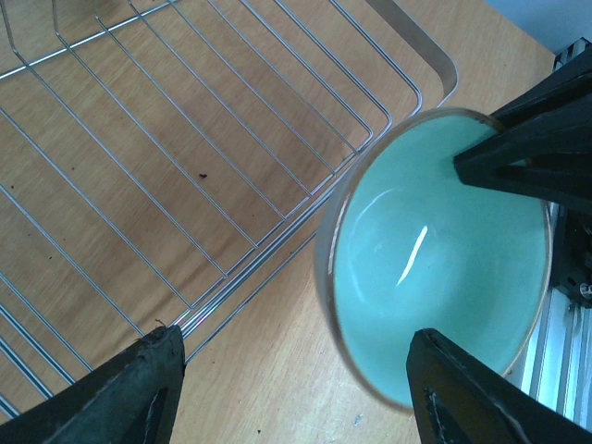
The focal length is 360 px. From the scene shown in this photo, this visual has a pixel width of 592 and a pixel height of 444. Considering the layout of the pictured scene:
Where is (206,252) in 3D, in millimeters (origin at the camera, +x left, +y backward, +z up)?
(62, -261, -24)

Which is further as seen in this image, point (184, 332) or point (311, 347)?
point (311, 347)

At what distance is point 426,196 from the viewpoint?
0.181 metres

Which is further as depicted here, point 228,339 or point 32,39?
point 32,39

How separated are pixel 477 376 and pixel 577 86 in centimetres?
11.9

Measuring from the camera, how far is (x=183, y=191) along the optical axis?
0.273m

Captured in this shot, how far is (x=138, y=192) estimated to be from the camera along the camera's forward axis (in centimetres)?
26.2

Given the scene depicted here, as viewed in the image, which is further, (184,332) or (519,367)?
(519,367)

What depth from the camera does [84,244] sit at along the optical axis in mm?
240

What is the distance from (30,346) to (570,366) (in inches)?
17.10

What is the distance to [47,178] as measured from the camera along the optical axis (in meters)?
0.245

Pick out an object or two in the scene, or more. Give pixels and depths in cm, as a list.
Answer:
- green bowl [436,258]: 18.9 cm

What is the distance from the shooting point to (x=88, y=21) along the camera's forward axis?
29.2 cm

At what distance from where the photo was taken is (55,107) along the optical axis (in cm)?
26.2

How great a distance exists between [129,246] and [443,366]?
0.736ft

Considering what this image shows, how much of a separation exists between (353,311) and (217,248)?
13.3cm

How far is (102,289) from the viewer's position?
235 mm

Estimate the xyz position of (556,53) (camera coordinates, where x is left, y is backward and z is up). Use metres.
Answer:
(-0.396, -0.540, 0.250)
